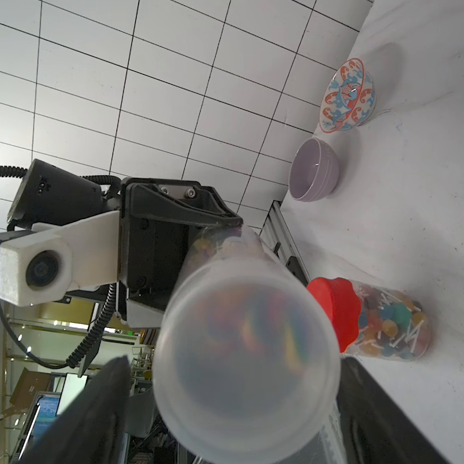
- In a straight line, how far is the red lid at pixel x=333, y=293 from the fingertips? (in mm) No need to be exact.
- About 246 millimeters
